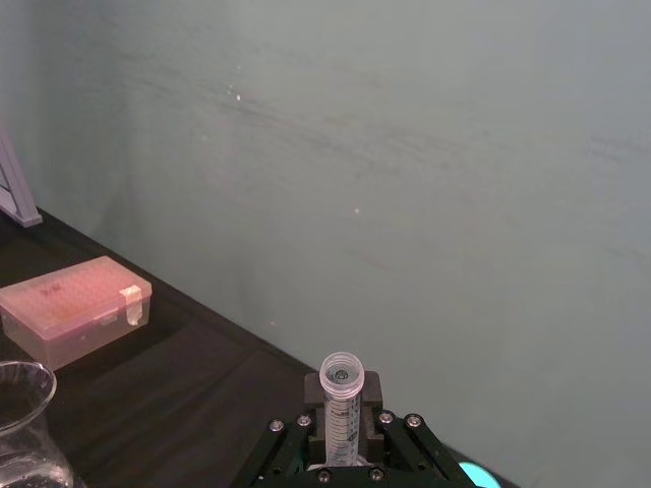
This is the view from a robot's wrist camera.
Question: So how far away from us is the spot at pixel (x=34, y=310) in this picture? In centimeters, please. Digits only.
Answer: 37.0

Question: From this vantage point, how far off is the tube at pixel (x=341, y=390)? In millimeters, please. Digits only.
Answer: 142

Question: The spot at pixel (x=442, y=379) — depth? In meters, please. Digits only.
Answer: 0.805

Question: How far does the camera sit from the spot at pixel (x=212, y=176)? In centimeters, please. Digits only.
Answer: 91.1

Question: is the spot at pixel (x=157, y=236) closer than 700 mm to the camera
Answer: no

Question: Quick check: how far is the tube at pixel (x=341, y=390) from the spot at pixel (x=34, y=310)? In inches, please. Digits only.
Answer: 14.1

